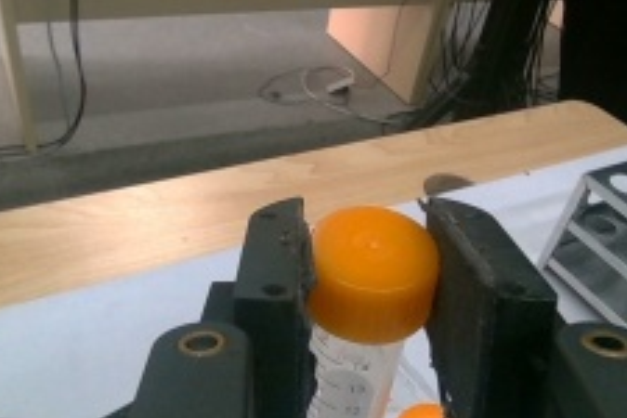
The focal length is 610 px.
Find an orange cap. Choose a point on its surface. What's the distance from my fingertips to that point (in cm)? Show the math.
Where the fingertips would meet: at (357, 253), depth ~ 11.2 cm
Orange cap: at (374, 252), depth ~ 10.3 cm
Ahead = object depth - fingertip depth = 10.3 - 11.2 = -0.9 cm
Right of the fingertips ~ 0.2 cm
Down from the fingertips ~ 0.0 cm
Distance = sqrt(ahead**2 + right**2 + down**2) = sqrt((-0.9)**2 + 0.2**2 + 0.0**2) = 0.9 cm
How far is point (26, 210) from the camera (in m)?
0.389
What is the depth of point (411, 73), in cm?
185.7
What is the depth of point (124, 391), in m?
0.278
